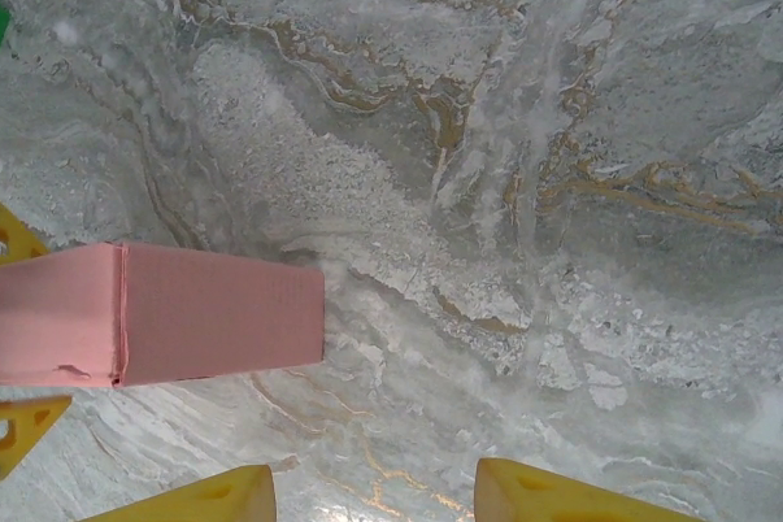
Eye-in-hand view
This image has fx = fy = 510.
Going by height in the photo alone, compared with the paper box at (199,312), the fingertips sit lower.
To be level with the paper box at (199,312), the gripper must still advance 3.2 in.
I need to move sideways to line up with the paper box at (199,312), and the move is 2.2 in to the left.
